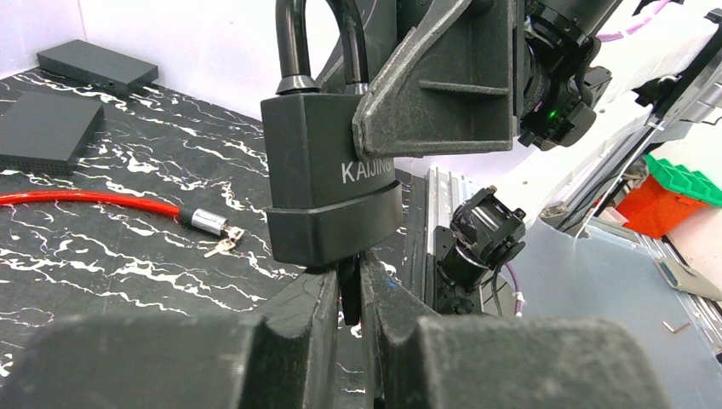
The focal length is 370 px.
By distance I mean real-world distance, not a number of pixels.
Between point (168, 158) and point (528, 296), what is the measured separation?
60.0 centimetres

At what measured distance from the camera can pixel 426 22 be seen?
131mm

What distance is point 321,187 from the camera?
0.336 feet

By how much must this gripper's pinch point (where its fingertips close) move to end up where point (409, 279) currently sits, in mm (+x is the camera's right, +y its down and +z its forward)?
(81, 83, 374)

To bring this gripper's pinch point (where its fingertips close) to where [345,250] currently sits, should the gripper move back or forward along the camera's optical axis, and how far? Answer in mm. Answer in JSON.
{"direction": "back", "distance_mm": 40}

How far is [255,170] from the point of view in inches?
23.83

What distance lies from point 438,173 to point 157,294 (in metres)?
0.57

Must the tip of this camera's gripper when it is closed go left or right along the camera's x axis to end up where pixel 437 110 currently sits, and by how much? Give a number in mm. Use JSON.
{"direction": "right", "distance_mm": 33}

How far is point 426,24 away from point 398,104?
0.04 m

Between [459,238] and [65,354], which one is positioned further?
[459,238]

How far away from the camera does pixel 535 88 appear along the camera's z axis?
0.757 ft

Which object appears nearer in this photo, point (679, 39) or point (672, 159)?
point (679, 39)

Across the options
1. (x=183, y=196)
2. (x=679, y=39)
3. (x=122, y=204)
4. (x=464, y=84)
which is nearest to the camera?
(x=464, y=84)

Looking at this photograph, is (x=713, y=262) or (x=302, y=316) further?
(x=713, y=262)

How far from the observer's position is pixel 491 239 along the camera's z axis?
446 mm

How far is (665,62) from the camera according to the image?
350 mm

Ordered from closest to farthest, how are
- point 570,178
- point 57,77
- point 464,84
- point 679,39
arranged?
1. point 464,84
2. point 679,39
3. point 570,178
4. point 57,77

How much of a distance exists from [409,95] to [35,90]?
0.73 meters

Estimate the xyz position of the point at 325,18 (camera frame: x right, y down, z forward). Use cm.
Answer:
(-4.9, -32.6, 63.0)

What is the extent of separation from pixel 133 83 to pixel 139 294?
0.45m

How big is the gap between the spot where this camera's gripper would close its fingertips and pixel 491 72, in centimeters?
9.5

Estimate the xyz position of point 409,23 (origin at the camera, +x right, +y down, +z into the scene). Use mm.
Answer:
(26, -87, 172)

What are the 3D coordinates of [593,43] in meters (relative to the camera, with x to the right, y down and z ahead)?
(0.154, -0.106, 0.234)

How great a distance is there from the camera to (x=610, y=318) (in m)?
0.59

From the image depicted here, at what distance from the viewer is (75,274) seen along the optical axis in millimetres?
389

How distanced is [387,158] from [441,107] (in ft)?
0.11

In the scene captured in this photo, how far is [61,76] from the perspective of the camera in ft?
2.11
